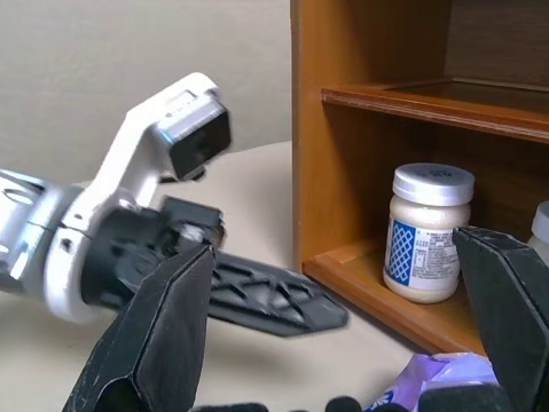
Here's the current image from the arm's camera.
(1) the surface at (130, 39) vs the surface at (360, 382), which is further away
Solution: The surface at (130, 39)
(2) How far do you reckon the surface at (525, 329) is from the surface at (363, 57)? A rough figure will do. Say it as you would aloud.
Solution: Thirty-one centimetres
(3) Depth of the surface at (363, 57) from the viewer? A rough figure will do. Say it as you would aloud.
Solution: Thirty-five centimetres
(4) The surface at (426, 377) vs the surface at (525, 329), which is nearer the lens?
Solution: The surface at (525, 329)
